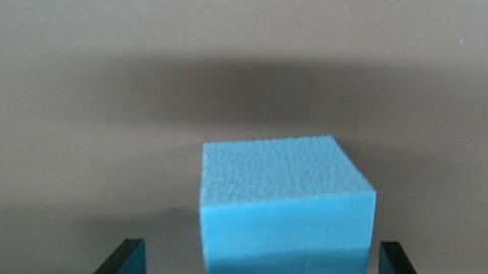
Question: Up or down, going by the wrist camera, to point the end effector at the blue block at pixel (287, 233)?
A. up B. down
Answer: A

Question: Would you say the blue block at pixel (287, 233) is left or right of the gripper?
A. right B. left
Answer: A

